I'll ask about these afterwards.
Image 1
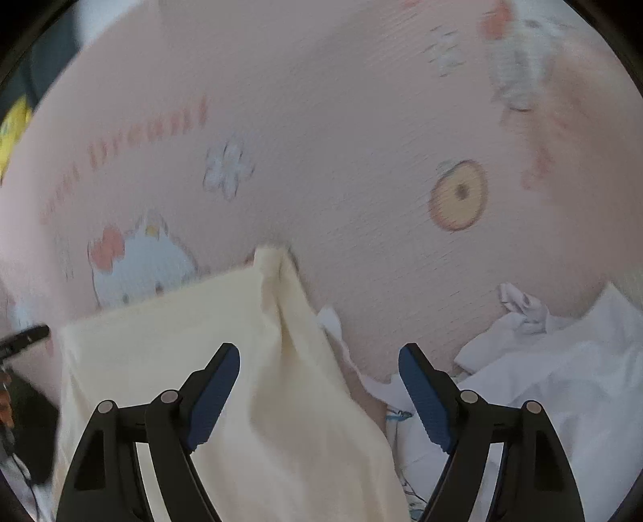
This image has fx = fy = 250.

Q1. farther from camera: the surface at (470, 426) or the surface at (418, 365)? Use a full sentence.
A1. Comparing the surface at (418, 365) and the surface at (470, 426), the more distant object is the surface at (418, 365).

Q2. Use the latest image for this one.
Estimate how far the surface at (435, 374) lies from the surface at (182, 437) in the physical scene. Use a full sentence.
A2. The estimated distance from the surface at (435, 374) to the surface at (182, 437) is 90 millimetres.

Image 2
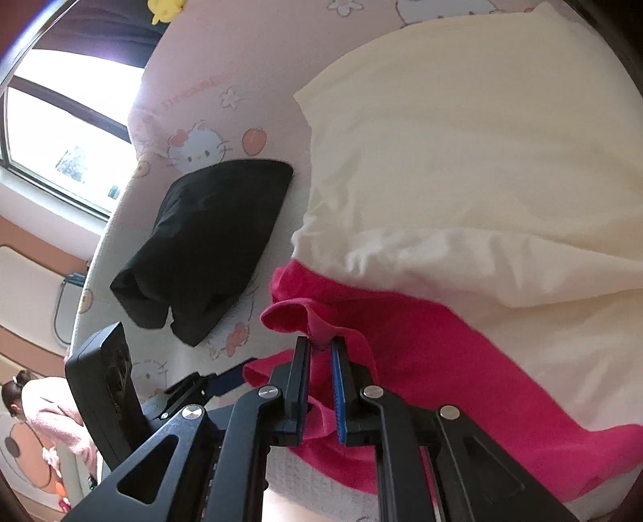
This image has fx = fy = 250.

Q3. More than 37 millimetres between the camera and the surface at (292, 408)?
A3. yes

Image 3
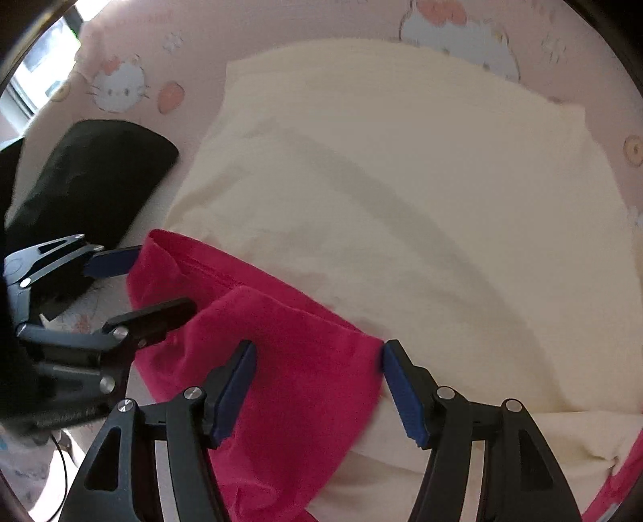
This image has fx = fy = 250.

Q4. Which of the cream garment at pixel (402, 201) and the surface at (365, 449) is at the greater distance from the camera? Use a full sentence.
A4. As for the cream garment at pixel (402, 201) and the surface at (365, 449), the farther away is the cream garment at pixel (402, 201).

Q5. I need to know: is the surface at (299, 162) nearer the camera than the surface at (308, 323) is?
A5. no

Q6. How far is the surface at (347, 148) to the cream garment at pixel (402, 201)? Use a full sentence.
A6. From the surface at (347, 148) to the cream garment at pixel (402, 201) it is 53 millimetres.

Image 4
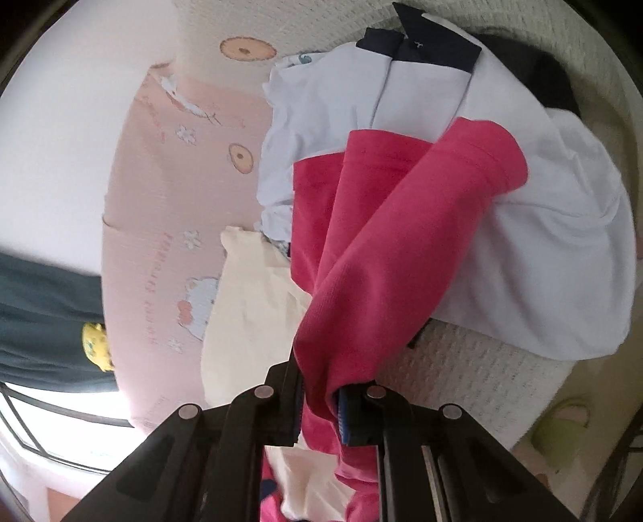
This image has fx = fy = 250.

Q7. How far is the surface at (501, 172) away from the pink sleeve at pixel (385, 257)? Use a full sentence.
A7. The surface at (501, 172) and the pink sleeve at pixel (385, 257) are 64 millimetres apart.

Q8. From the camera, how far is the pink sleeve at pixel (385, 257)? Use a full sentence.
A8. The depth at the pink sleeve at pixel (385, 257) is 85 millimetres.

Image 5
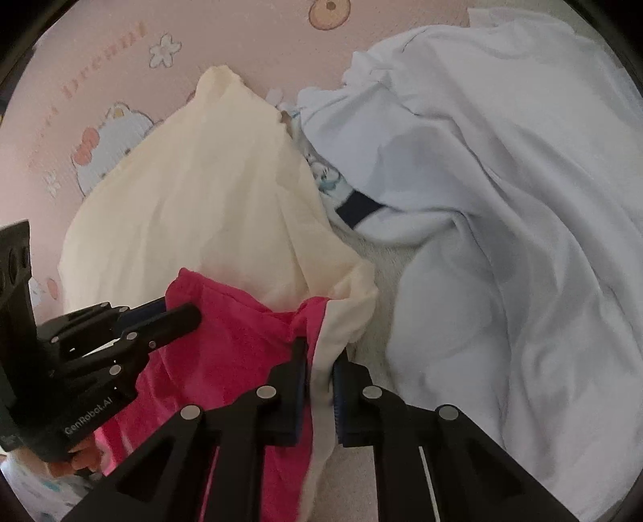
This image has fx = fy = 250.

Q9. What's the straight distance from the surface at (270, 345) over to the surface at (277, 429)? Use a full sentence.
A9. The distance separating the surface at (270, 345) and the surface at (277, 429) is roughly 70 millimetres.

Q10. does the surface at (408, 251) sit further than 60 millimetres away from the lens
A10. yes

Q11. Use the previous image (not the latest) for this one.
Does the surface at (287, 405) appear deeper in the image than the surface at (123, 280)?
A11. no

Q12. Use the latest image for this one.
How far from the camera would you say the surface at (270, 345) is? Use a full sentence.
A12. Along the camera's viewing axis, the surface at (270, 345) is 130 millimetres out.

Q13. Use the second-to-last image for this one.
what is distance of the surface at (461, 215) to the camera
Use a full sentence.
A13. The camera sees the surface at (461, 215) at a depth of 81 millimetres.

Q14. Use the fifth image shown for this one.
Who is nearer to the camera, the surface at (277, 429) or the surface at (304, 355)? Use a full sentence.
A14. Between the surface at (277, 429) and the surface at (304, 355), the one more in the foreground is the surface at (277, 429).

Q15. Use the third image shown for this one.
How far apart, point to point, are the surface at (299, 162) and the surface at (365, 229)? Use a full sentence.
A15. Measured in 3D, the distance from the surface at (299, 162) to the surface at (365, 229) is 64 millimetres.

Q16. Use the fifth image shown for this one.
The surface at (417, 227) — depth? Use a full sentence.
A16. The depth of the surface at (417, 227) is 131 millimetres.

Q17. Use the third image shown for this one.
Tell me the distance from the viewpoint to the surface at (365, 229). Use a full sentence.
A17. The distance between the lens and the surface at (365, 229) is 131 millimetres.

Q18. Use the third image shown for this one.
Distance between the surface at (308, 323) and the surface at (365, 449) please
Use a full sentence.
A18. Measured point to point, the surface at (308, 323) and the surface at (365, 449) are 68 millimetres apart.

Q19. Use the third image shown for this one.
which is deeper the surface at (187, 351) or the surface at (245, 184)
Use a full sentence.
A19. Between the surface at (187, 351) and the surface at (245, 184), the one lying at greater depth is the surface at (245, 184).

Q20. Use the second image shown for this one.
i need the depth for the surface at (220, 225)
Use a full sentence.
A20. The surface at (220, 225) is at a depth of 252 millimetres.

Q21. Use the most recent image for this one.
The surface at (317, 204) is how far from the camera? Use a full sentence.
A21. The surface at (317, 204) appears at a camera distance of 160 millimetres.

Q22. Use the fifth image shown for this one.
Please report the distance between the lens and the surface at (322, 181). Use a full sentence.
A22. Measured from the camera, the surface at (322, 181) is 167 millimetres away.

